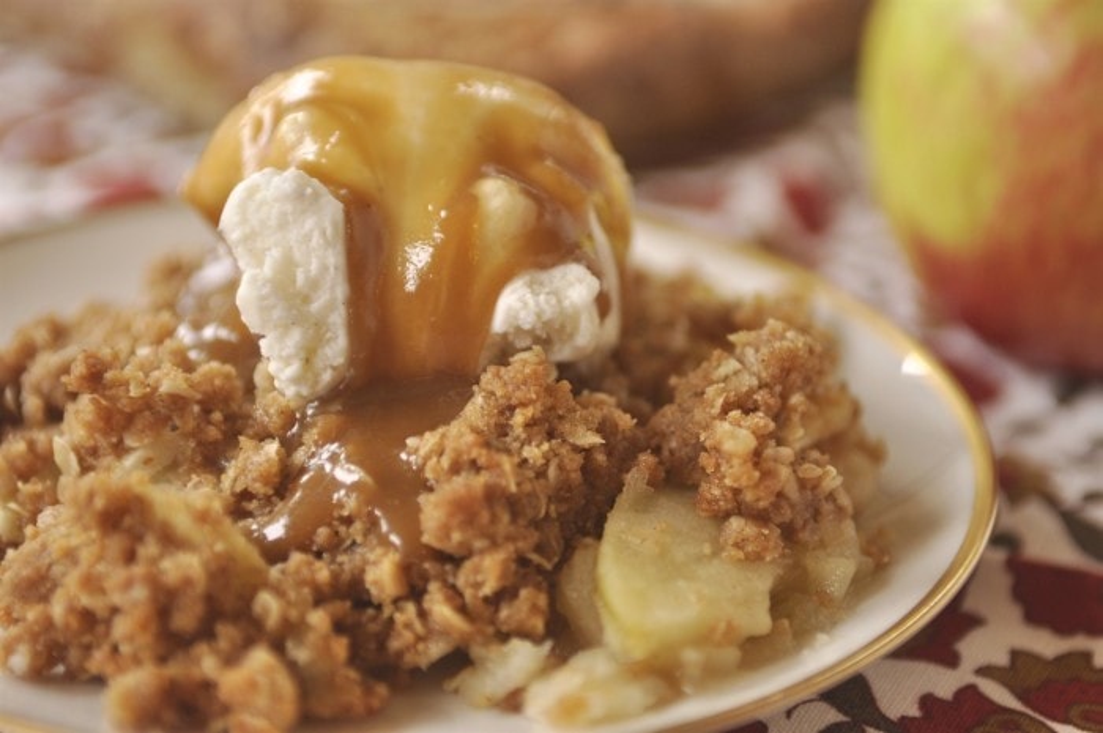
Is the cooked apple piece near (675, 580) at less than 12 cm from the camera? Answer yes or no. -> No.
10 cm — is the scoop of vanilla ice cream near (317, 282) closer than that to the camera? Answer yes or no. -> No.
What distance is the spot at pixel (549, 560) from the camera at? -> 23.1 cm.
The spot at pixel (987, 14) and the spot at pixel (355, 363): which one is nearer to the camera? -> The spot at pixel (355, 363).
